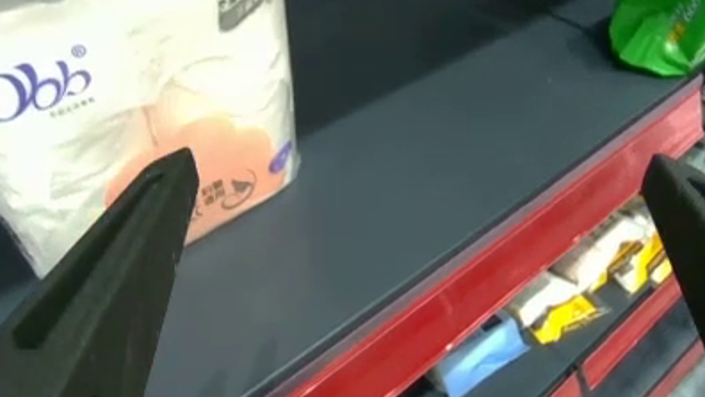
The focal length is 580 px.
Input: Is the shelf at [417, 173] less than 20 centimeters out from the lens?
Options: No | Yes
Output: No
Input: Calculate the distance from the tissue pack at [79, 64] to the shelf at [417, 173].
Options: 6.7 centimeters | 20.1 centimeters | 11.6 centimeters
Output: 20.1 centimeters
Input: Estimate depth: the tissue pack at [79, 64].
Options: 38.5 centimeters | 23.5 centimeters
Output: 23.5 centimeters
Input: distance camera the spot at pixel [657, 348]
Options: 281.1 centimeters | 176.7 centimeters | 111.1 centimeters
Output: 111.1 centimeters
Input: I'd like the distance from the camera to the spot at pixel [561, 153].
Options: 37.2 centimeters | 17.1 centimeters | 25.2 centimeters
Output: 37.2 centimeters
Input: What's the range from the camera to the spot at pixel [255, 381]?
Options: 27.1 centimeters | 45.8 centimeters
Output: 27.1 centimeters
